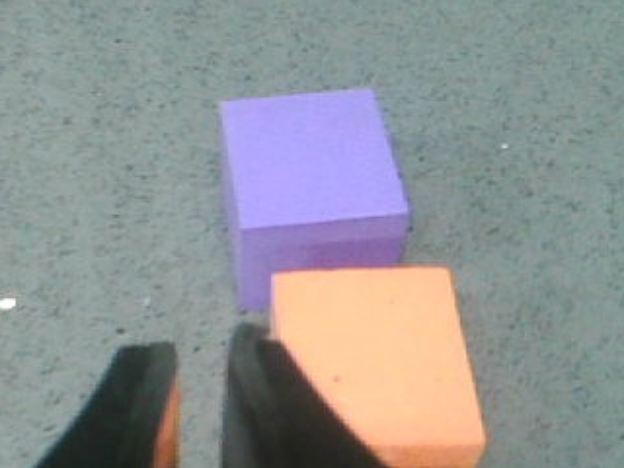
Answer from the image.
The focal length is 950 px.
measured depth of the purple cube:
35.1 cm
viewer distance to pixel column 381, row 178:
35.1 cm
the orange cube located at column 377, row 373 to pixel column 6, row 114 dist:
22.9 cm
